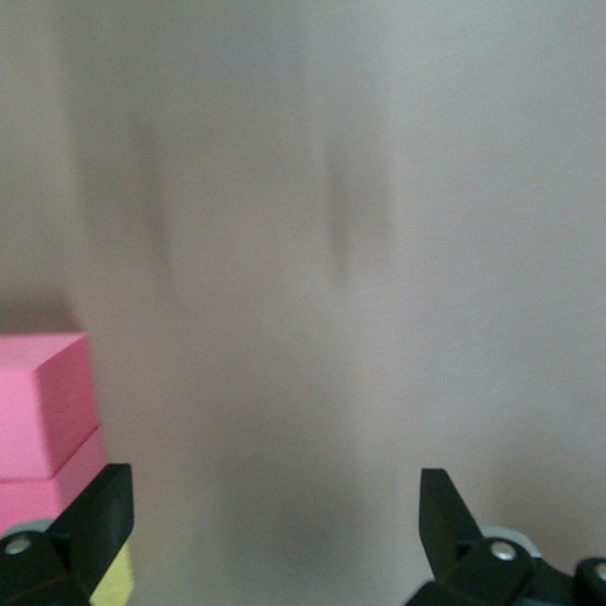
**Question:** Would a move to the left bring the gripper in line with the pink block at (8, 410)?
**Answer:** Yep

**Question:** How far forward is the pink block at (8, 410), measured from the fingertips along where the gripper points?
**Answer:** The pink block at (8, 410): 7.3 centimetres.

